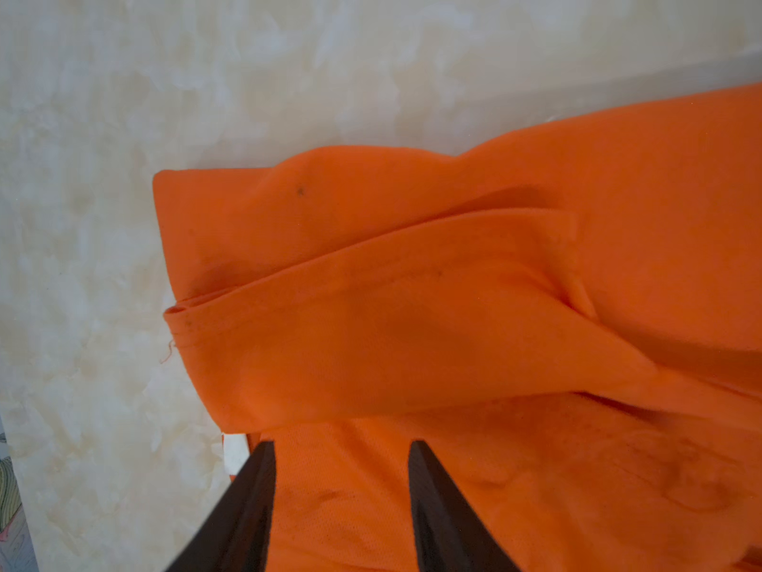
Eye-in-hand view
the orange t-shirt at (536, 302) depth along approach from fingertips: 2.2 centimeters
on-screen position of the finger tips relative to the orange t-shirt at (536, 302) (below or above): below
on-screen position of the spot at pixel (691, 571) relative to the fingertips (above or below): below
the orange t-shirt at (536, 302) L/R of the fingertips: right
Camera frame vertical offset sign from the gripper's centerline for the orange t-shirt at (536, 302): up
